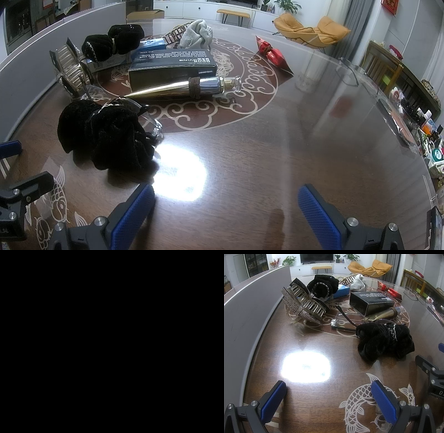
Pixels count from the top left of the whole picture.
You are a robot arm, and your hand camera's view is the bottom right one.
(1) depth from camera for the blue box @ 342,291
Solution: The depth is 25.6 centimetres.
(2) what's the real distance the red candy wrapper @ 391,290 to the black velvet scrunchie @ 385,341
Solution: That's roughly 33.3 centimetres.
(3) Can you estimate how far the black box @ 371,302 is from the gold cone-shaped bottle @ 386,314?
Solution: About 4.3 centimetres apart.
(4) The point at 301,423 to the grey cloth @ 359,282, how far?
Solution: ~37.3 centimetres
(5) The red candy wrapper @ 391,290 further away than the point at 366,426? (Y/N)
Solution: Y
(6) What is the depth value of the black box @ 371,302?
Solution: 18.8 centimetres.
(7) Are the camera and the grey cloth @ 359,282 separated by more than 42 centimetres? (Y/N)
Solution: N
(8) what is distance of the point at 354,303 to the camera
Solution: 21.7 centimetres or so.
